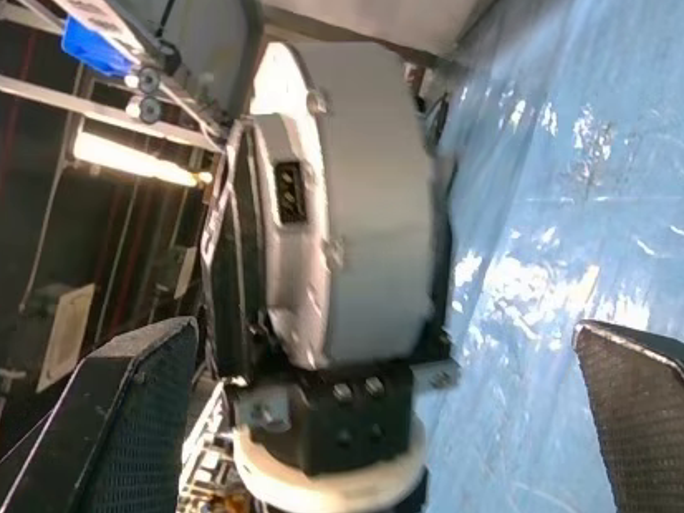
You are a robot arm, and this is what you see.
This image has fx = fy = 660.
the spot at <656, 311> farther than the spot at <645, 369> by: 0.219m
foreground pick, the spot at <335, 146> vs the spot at <630, 263>: The spot at <335, 146>
range delta the spot at <376, 512> minus the spot at <681, 381>: 0.118m
